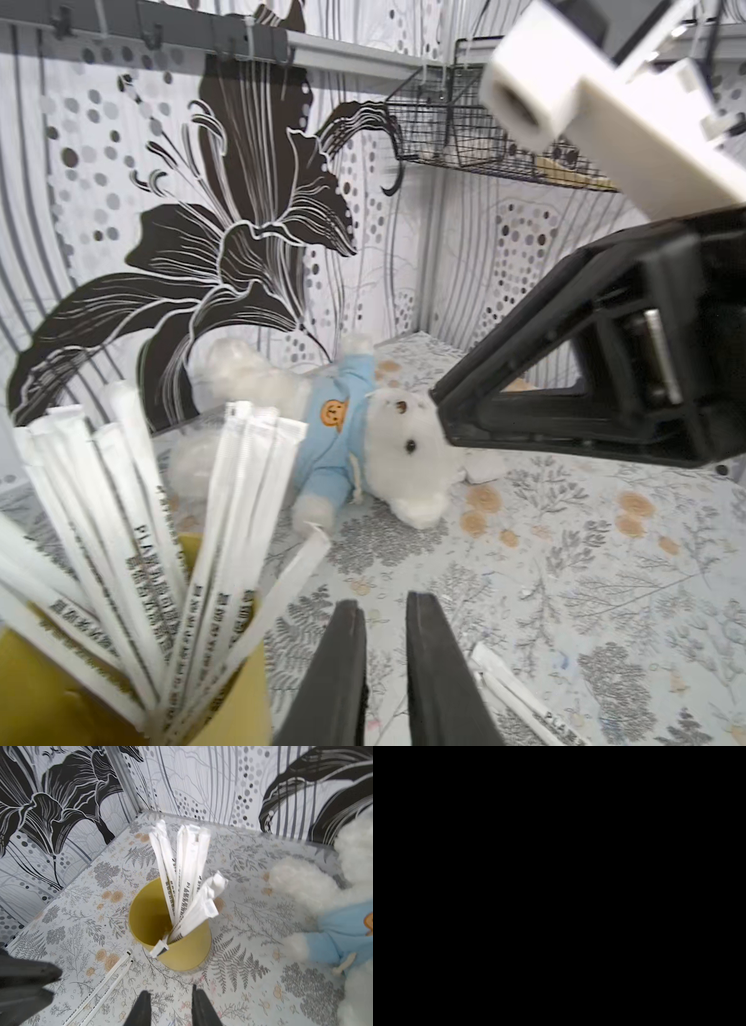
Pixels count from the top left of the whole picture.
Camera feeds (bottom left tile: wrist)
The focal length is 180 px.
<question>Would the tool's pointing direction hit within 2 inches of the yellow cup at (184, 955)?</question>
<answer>no</answer>
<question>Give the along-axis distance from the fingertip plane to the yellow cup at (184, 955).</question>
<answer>about 138 millimetres</answer>
